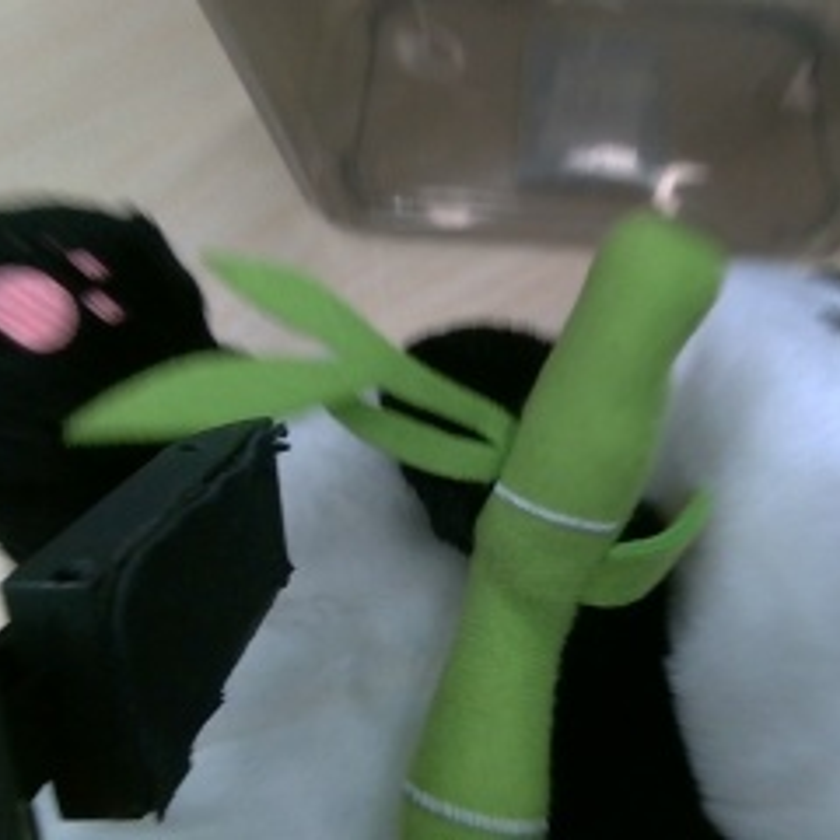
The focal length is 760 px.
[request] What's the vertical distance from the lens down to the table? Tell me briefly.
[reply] It's 21.5 cm up.
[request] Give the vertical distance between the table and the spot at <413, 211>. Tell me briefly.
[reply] It's 0.0 cm up.
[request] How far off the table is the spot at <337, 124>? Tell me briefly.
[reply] Its height is 4.6 cm.
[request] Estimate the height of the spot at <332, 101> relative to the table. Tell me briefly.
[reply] It's 5.5 cm up.
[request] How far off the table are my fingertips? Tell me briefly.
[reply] I'd estimate 10.6 cm.
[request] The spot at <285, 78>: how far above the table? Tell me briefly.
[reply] Its height is 6.5 cm.
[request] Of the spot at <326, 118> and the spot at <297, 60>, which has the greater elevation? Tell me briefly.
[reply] It's the spot at <297, 60>.
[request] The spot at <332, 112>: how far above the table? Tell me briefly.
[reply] It's 5.1 cm up.
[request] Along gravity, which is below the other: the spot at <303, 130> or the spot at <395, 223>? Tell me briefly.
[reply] The spot at <395, 223> is lower.
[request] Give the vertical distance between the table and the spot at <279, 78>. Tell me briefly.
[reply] Its height is 6.6 cm.
